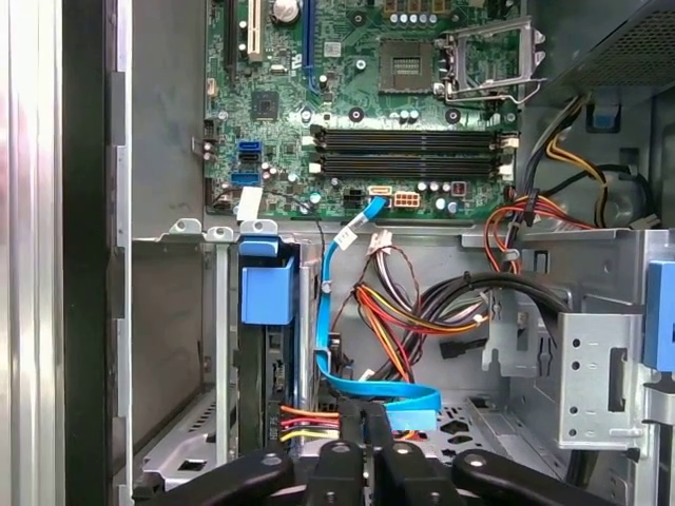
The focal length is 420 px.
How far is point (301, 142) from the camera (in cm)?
32.6
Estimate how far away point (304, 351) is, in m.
0.200
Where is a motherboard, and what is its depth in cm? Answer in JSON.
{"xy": [331, 115], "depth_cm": 32.5}
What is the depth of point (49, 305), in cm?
35.9
